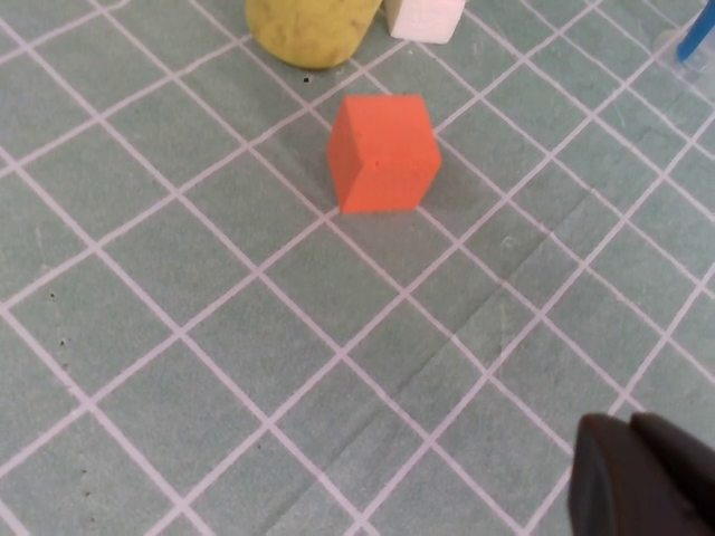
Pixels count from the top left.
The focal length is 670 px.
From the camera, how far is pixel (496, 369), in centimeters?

28.2 cm

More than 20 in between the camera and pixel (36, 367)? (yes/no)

No

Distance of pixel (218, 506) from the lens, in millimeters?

230 mm

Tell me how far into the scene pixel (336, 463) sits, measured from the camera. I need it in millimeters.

247 mm

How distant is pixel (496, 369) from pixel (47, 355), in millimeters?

173 mm

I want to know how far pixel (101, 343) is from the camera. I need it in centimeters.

24.5 cm

